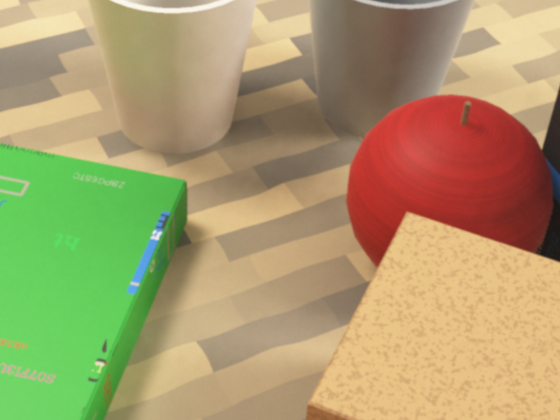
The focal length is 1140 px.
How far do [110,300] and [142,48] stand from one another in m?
0.11

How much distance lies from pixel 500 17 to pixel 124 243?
0.28 metres

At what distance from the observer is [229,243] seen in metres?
0.50

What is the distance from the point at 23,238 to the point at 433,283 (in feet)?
0.59

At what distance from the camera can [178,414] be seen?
0.44 m

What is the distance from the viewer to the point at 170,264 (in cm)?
49.0

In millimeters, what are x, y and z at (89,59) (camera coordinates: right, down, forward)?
(-98, -77, 589)

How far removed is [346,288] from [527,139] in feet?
0.32

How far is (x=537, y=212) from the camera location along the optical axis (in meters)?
0.45

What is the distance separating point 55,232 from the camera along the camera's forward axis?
467 millimetres

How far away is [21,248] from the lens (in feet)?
1.51

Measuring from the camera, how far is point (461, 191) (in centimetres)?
43.2

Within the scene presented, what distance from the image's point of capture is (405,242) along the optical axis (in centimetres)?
38.6

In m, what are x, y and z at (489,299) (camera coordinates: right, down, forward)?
(0.068, 0.029, 0.369)

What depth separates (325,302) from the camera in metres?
0.48

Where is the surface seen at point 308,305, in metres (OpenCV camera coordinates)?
(0.012, 0.040, 0.478)
